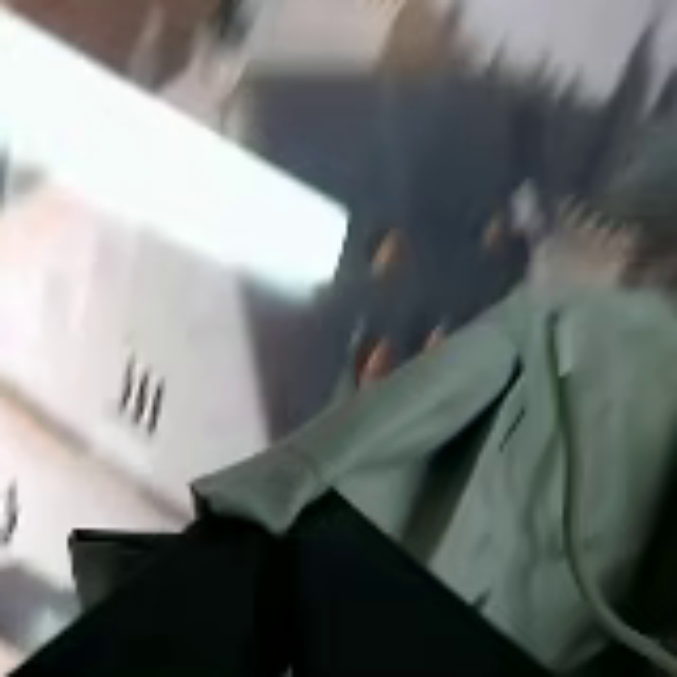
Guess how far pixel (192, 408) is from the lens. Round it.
33 centimeters
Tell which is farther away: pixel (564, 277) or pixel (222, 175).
pixel (564, 277)
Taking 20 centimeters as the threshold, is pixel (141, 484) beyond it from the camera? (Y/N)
Y
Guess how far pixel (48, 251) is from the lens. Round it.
30 centimeters
